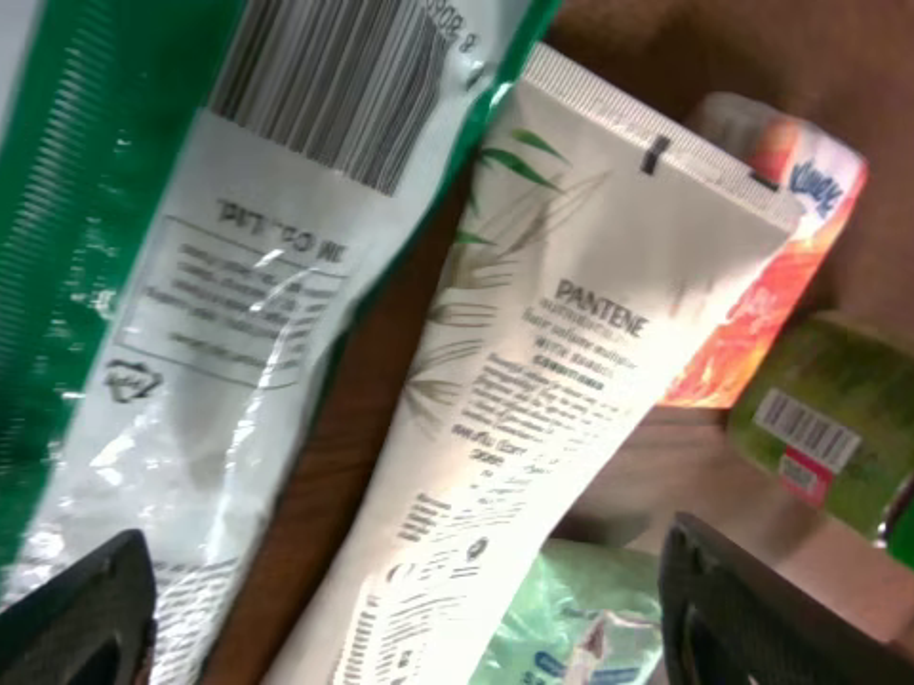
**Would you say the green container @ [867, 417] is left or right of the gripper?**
Right.

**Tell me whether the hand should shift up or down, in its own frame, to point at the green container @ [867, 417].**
Down.

